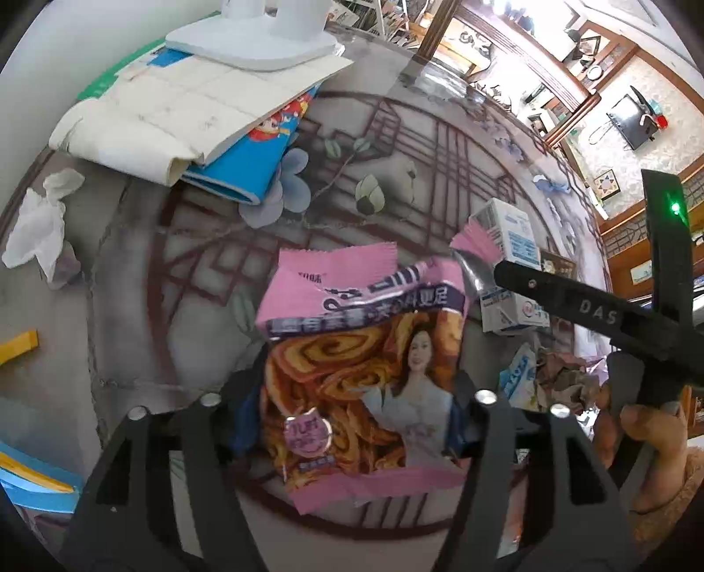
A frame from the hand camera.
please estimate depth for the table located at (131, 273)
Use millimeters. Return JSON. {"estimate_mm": 130}
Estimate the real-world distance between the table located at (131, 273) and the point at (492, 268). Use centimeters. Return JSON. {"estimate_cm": 24.2}
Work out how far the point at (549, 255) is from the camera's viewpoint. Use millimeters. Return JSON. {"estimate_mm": 233}
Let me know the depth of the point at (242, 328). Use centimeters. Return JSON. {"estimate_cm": 14.5}
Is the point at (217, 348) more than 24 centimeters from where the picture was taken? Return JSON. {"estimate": false}
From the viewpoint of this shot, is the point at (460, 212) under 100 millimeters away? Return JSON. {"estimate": false}
